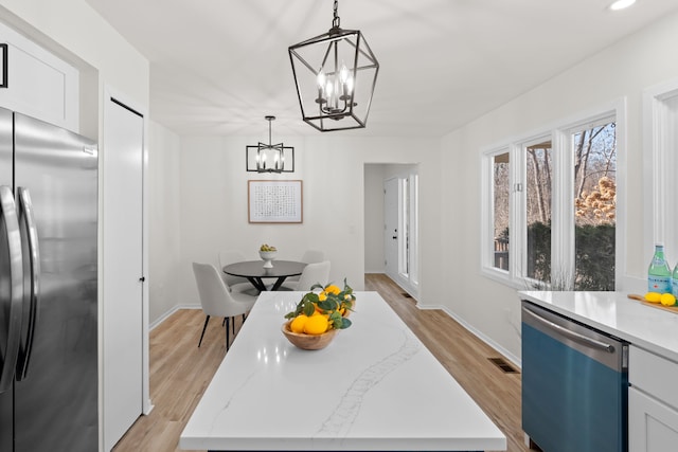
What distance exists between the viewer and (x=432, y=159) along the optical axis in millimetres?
5129

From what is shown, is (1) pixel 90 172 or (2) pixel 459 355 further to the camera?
(2) pixel 459 355

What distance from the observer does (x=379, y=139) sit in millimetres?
5102

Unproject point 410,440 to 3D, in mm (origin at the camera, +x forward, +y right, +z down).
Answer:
(806, 156, 470)

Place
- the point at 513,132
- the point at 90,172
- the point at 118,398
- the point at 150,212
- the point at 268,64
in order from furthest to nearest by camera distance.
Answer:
the point at 150,212, the point at 513,132, the point at 268,64, the point at 118,398, the point at 90,172

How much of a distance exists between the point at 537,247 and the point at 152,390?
11.2 ft

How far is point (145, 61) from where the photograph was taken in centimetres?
257

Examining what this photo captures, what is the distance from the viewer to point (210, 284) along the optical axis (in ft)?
11.0

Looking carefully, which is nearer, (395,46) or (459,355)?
(395,46)

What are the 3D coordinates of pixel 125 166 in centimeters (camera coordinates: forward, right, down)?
(227, -131, -36)

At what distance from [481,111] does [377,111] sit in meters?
1.09

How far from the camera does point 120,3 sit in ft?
6.24

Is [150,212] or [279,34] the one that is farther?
[150,212]

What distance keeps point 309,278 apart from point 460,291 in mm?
2118

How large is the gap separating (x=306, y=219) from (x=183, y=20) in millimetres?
3228

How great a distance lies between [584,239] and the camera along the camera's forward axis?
2.72 metres

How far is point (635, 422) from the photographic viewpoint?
1.44 meters

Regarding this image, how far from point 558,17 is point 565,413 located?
208 cm

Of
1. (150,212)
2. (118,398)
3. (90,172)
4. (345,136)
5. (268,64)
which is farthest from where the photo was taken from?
(345,136)

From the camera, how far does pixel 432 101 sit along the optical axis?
354 cm

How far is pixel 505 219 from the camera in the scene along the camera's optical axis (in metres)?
3.74

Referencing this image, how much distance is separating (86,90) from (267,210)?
10.3ft

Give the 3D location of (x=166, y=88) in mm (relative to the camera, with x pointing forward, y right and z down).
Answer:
(3170, -1479, -1183)
